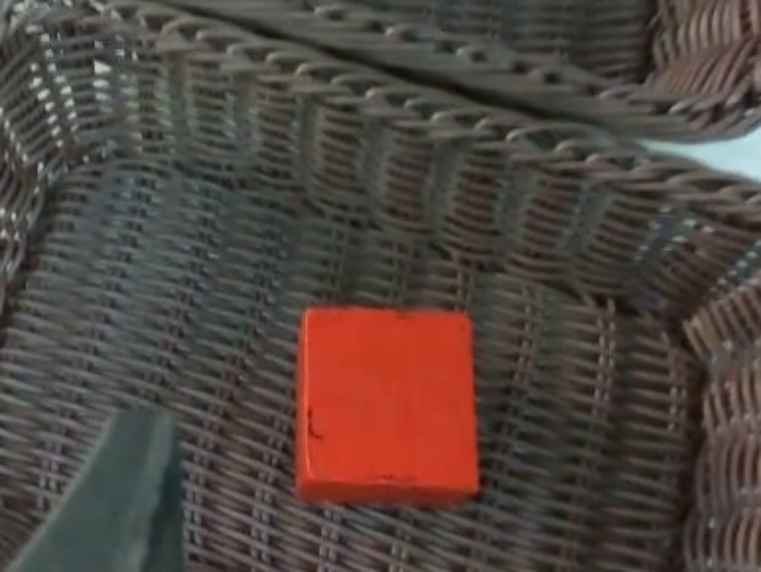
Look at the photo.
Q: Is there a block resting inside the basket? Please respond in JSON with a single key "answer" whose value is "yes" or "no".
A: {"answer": "yes"}
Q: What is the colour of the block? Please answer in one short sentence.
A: The block is bright orange-red.
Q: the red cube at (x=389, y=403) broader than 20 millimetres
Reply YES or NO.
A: YES
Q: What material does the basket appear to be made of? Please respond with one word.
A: Wicker
